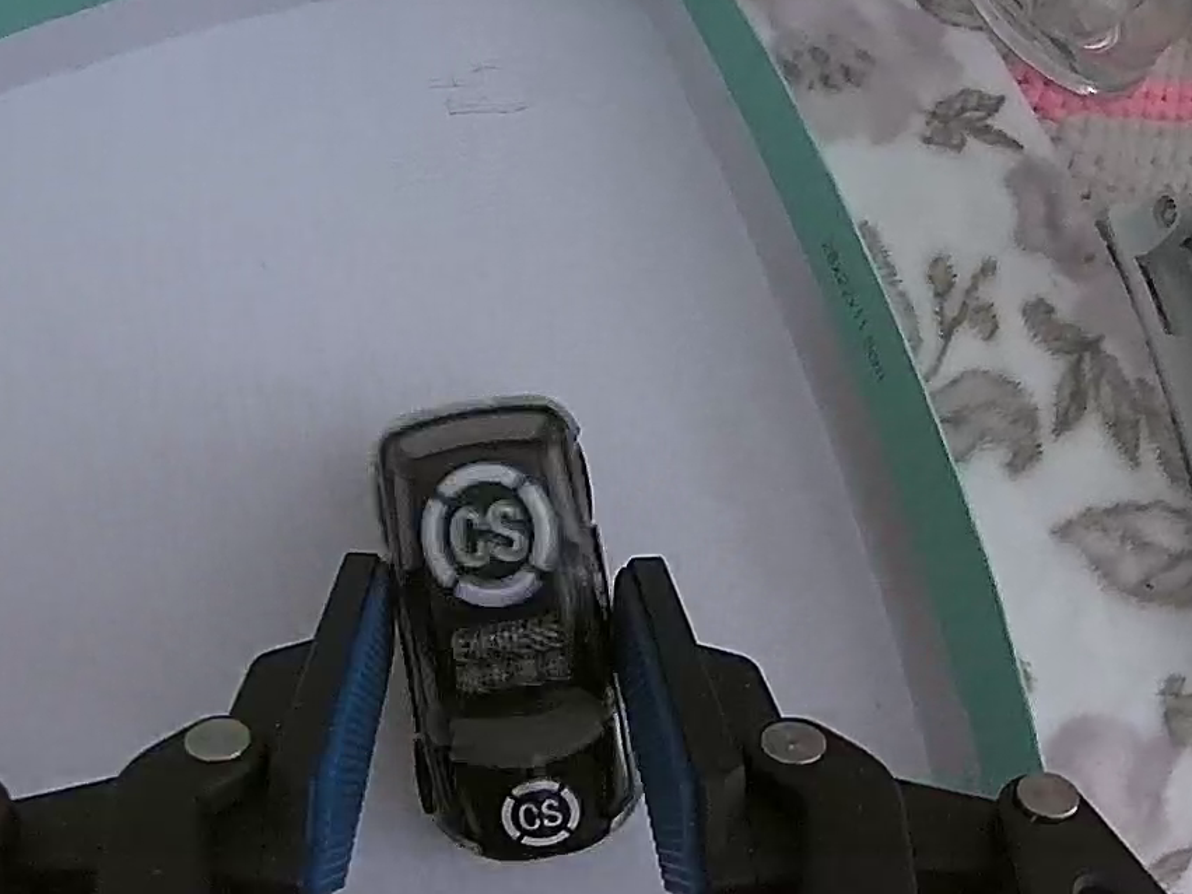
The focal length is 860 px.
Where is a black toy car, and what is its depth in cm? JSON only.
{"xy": [481, 493], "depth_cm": 11.1}
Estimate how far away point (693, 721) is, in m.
0.080
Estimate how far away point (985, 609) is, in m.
0.119
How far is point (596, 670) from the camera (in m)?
0.108
